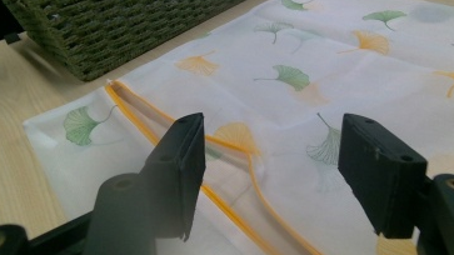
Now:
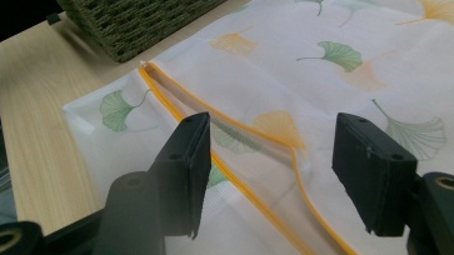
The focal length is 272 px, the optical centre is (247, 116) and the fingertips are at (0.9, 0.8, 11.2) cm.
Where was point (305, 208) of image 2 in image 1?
[261, 205]
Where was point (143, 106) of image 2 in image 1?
[108, 121]
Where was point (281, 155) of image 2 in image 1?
[239, 161]
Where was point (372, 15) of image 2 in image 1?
[318, 45]
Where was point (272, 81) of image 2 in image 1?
[231, 98]
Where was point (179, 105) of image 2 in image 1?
[145, 120]
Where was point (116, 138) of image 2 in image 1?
[80, 151]
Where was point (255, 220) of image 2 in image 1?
[216, 217]
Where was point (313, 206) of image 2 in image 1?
[268, 204]
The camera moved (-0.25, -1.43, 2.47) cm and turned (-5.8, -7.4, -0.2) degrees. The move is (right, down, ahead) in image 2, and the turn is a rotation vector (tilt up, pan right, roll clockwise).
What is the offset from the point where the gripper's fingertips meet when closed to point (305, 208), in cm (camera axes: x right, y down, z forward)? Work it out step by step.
Match in image 1: (261, 205)
Lens distortion: small
Without the rotation = (261, 205) rotated by (5.8, 7.4, 0.2) degrees = (296, 177)
Parallax in y = 177 - 208 = -31 px
Pixels from centre = 177 - 116 = 61 px
Depth = (focal length × move down - pixels from centre × move ahead) / parallax = (272 × (-1.43) - 61 × 2.47) / (-31) = (-388.96 - 150.67) / (-31) = -539.63 / (-31) = 17.4 cm
Right of the camera = (x - centre x) × depth / focal length = (305 - 247) × 17.4 / 272 = 3.7 cm
Down from the camera = (y - centre y) × depth / focal length = (208 - 116) × 17.4 / 272 = 5.9 cm
Offset = (right, down, depth) - fingertips = (3.7, 5.9, 17.4) - (0.9, 0.8, 11.2) = (2.8, 5.1, 6.2) cm
Would the fingertips close on that exact spot? no
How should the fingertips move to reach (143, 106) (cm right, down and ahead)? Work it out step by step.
Match in image 1: (108, 121)
Lens distortion: small
Without the rotation = (108, 121) rotated by (5.8, 7.4, 0.2) degrees = (149, 93)
Parallax in y = 93 - 106 = -13 px
Pixels from centre = 93 - 116 = -23 px
Depth = (focal length × move down - pixels from centre × move ahead) / parallax = (272 × (-1.43) - (-23) × 2.47) / (-13) = (-388.96 - (-56.81)) / (-13) = -332.15 / (-13) = 25.5 cm
Right of the camera = (x - centre x) × depth / focal length = (143 - 247) × 25.5 / 272 = -9.8 cm
Down from the camera = (y - centre y) × depth / focal length = (106 - 116) × 25.5 / 272 = -0.9 cm
Offset = (right, down, depth) - fingertips = (-9.8, -0.9, 25.5) - (0.9, 0.8, 11.2) = (-10.7, -1.7, 14.3) cm
Would the fingertips close on that exact spot? no
